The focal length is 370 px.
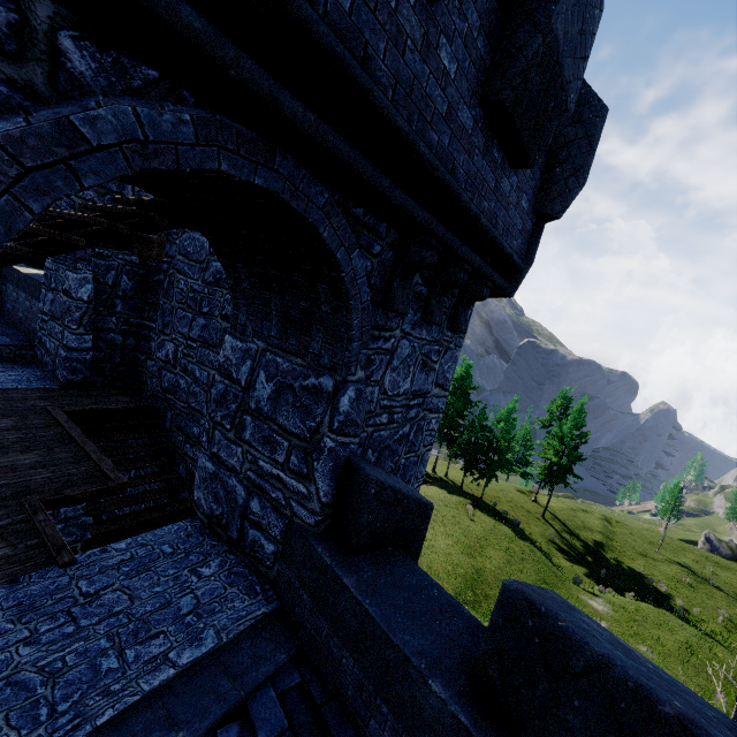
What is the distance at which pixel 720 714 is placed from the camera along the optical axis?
2.47 metres

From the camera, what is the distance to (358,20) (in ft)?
7.26

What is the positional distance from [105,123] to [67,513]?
11.4 m

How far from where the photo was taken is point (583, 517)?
4156 cm

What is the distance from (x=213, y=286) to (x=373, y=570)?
6675 millimetres

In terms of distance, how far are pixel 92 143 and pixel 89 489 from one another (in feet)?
17.4

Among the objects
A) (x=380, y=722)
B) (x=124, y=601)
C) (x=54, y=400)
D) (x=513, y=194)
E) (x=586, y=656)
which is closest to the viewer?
(x=586, y=656)

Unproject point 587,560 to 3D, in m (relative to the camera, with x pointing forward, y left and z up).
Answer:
(33.31, -19.83, -17.33)

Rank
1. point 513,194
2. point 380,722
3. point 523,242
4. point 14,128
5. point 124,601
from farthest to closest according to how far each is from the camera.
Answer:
1. point 523,242
2. point 513,194
3. point 124,601
4. point 380,722
5. point 14,128

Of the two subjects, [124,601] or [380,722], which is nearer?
[380,722]

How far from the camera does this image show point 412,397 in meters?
5.49

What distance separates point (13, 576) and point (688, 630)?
3498cm

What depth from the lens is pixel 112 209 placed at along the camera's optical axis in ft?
12.2

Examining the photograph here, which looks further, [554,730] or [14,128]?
[554,730]

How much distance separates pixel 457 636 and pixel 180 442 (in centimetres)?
749

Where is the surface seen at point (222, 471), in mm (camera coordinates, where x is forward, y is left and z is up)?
(5023, 1986, -1405)

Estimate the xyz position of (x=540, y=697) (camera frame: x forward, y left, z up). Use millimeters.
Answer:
(2389, -1116, -2131)

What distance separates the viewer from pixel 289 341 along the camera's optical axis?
14.2 ft

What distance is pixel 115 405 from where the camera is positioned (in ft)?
27.2

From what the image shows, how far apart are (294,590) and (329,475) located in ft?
4.47

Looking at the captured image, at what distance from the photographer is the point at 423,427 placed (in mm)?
6145

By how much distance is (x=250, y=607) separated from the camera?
4.12 m

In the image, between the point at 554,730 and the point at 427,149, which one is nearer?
the point at 554,730
